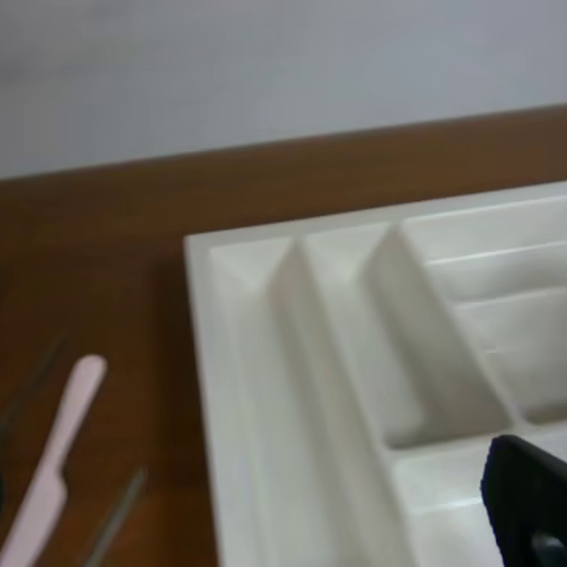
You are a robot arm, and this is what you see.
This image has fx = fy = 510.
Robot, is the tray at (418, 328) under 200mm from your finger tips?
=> No.
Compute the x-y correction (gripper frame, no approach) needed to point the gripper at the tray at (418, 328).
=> Right: 134mm, then down: 135mm.
